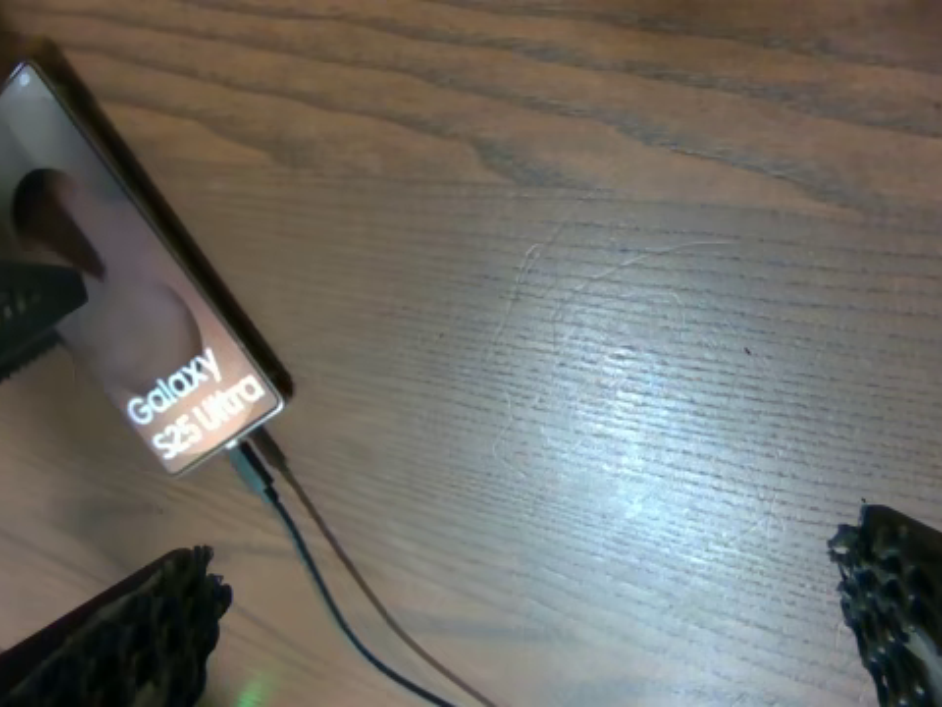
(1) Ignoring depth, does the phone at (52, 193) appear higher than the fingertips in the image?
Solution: yes
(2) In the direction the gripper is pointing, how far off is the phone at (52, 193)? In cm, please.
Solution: 18.8
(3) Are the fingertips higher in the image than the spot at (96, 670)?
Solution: yes
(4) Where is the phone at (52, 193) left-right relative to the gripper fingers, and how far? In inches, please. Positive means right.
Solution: -7.4
